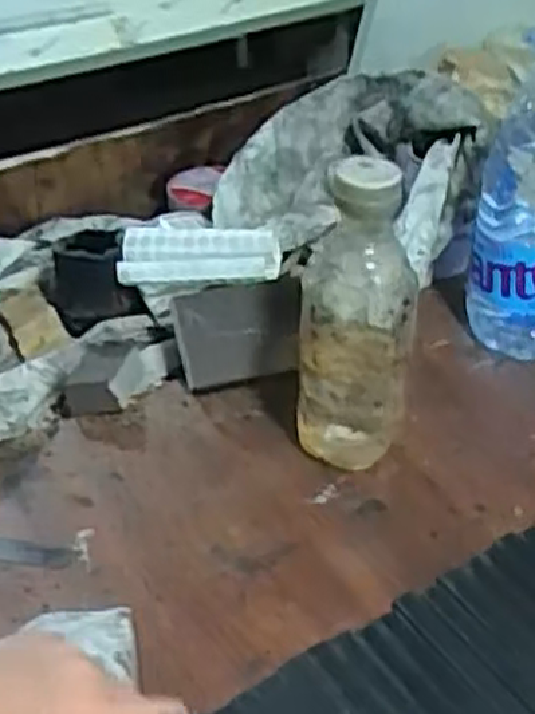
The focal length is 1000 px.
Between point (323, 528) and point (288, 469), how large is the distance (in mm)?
59

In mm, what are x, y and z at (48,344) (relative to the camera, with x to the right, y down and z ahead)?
(-167, -8, 788)

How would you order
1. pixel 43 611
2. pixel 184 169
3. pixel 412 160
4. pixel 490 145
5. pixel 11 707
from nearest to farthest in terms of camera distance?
pixel 11 707
pixel 43 611
pixel 490 145
pixel 412 160
pixel 184 169

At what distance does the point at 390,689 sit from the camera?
500 millimetres

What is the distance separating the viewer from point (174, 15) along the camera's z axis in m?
1.190

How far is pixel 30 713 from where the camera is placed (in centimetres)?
40.6

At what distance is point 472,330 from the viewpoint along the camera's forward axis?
799 millimetres

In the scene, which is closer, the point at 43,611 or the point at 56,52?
the point at 43,611

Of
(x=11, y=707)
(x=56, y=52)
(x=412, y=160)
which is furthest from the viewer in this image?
(x=56, y=52)

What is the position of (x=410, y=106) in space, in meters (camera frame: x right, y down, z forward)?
(0.112, -0.193, 0.788)

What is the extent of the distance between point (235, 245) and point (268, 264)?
0.099ft

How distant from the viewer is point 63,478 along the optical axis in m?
0.684

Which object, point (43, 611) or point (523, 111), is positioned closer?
point (43, 611)

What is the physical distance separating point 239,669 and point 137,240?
352 millimetres

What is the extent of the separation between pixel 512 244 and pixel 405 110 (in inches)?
5.55

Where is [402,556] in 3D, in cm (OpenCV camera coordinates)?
(8.6, 12.8, 62.8)

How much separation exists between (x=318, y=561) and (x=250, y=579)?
1.80 inches

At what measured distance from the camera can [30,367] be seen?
757mm

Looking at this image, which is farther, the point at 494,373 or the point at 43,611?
the point at 494,373

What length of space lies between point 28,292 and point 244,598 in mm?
362

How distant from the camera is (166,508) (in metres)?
0.658

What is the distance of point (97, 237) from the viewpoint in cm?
80.1

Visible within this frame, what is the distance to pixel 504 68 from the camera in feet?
3.092
